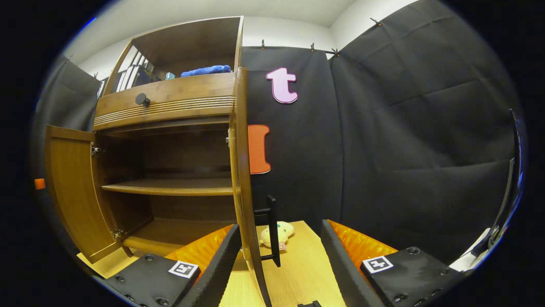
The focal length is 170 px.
### Which lies at a shorter distance from the camera: the cabinet at (x=165, y=102) or the surface at (x=329, y=36)? Answer in JSON.
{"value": "cabinet at (x=165, y=102)"}

### How much farther from the viewer is the surface at (x=364, y=65) than the surface at (x=408, y=105)? (in cm) Answer in JSON.
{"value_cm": 22.0}

### Is the surface at (x=291, y=62) more than 60 cm from where the picture was taken? Answer in JSON.
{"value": true}

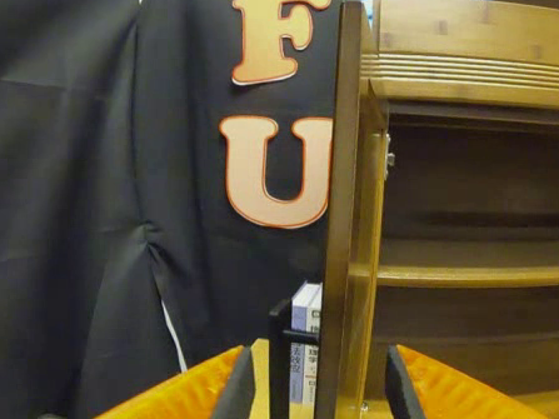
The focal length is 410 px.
### Which lies at a shorter distance from the camera: the surface at (x=234, y=136) or the cabinet at (x=528, y=74)? Answer in JSON.
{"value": "cabinet at (x=528, y=74)"}

### How much farther from the viewer is the surface at (x=168, y=313) than the surface at (x=279, y=79)? (in cm) Answer in JSON.
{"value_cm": 14.7}

### Is the surface at (x=0, y=14) more than 30 cm from where the picture was taken? Answer in JSON.
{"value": true}

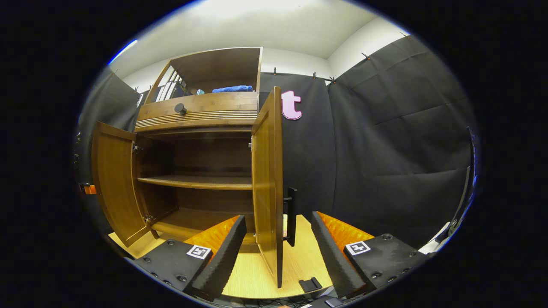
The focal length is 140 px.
### Which lies at a shorter distance from the camera: the round knob at (x=180, y=108) or the surface at (x=218, y=194)? Answer in JSON.
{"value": "round knob at (x=180, y=108)"}

### How much farther from the viewer is the surface at (x=298, y=75) than the surface at (x=374, y=118)? (in cm) Answer in JSON.
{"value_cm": 41.2}

### Is the blue cloth at (x=231, y=89) more than 100 cm from where the picture was taken? Answer in JSON.
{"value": false}

